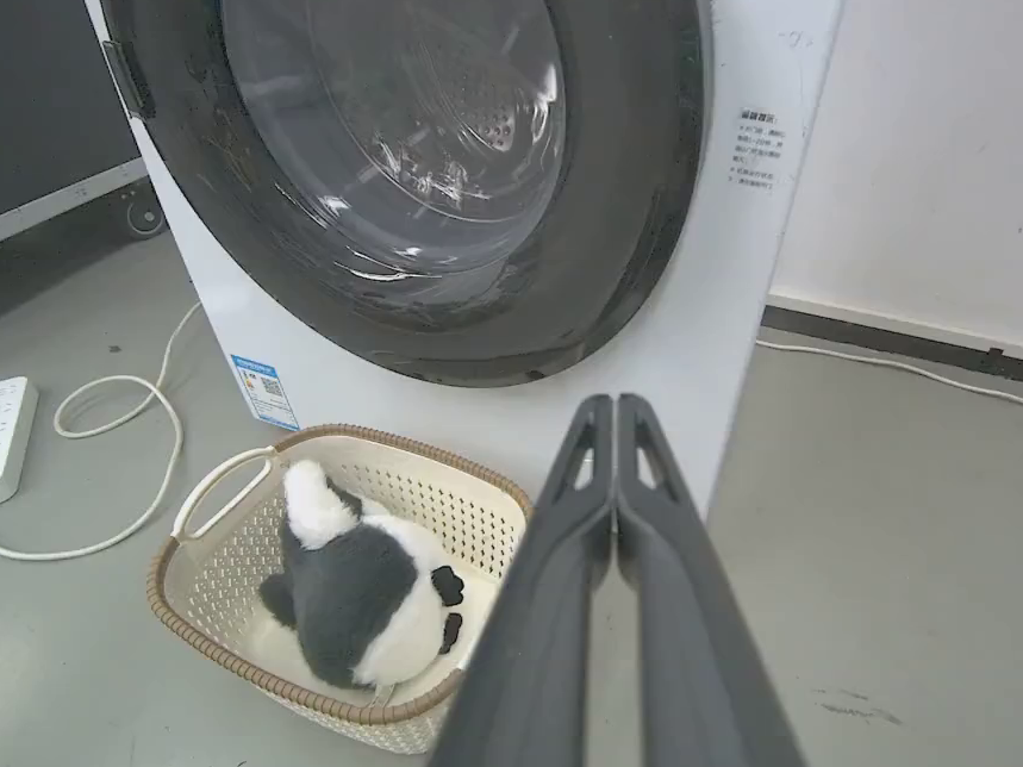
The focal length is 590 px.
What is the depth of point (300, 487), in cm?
55.8
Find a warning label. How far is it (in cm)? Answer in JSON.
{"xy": [760, 135], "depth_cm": 36.6}
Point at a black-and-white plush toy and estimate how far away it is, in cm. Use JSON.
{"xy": [362, 593], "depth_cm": 50.1}
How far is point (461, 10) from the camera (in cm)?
40.9
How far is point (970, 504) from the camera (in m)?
0.768
